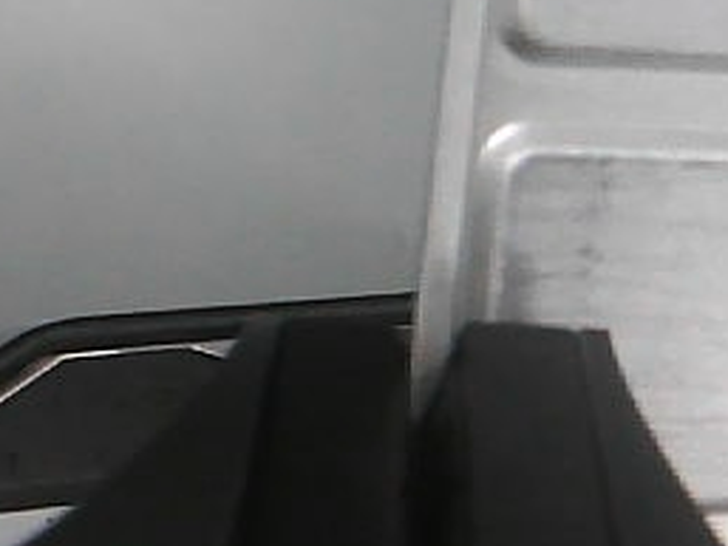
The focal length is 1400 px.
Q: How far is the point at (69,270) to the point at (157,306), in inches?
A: 3.2 in
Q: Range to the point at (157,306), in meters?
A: 1.059 m
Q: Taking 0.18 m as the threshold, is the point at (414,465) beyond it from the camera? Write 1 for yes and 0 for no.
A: 0
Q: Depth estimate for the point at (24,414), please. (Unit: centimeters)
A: 85.9 cm
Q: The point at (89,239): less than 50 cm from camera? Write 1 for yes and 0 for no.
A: 0
